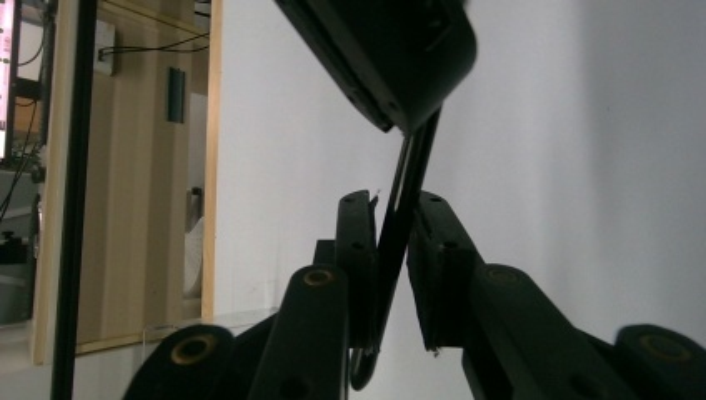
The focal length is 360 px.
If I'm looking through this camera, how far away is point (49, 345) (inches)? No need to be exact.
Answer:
42
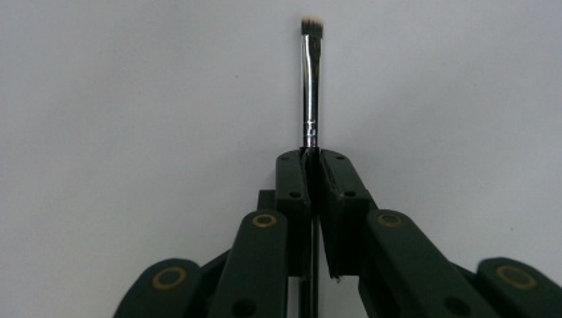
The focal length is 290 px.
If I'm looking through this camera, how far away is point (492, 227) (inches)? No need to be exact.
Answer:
4
